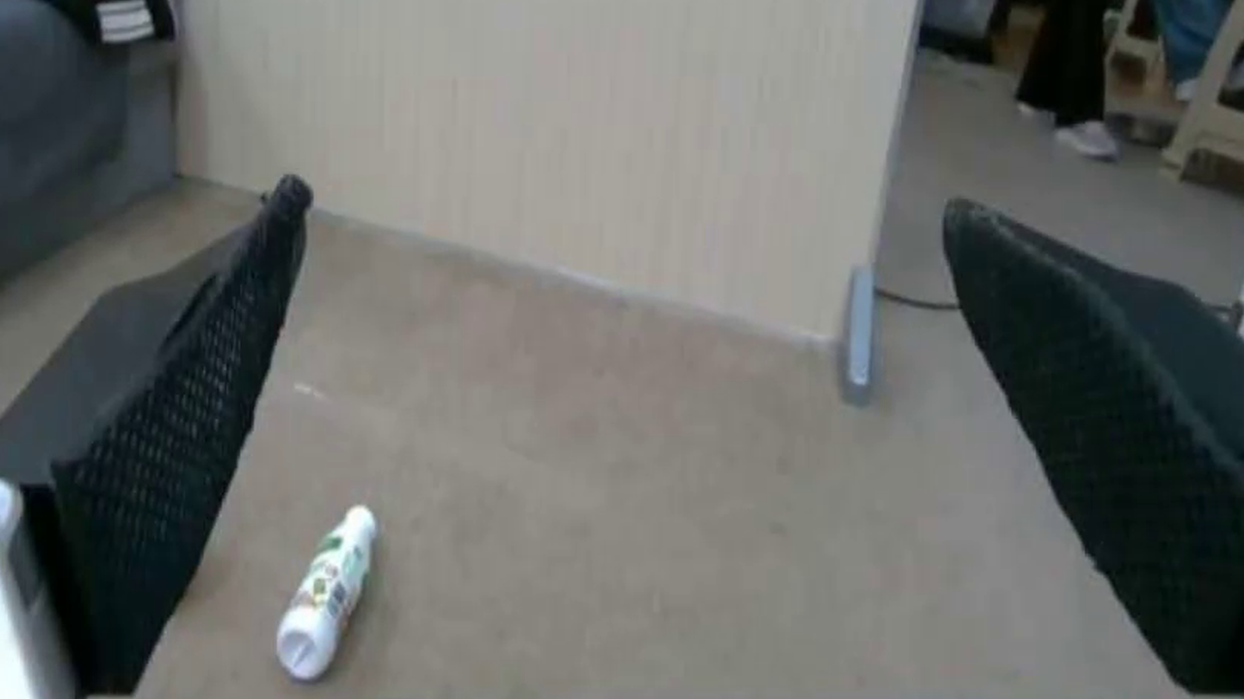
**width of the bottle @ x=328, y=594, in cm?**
Approx. 5.1 centimeters

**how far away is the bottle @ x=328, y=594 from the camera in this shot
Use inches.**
Approx. 24.9 inches

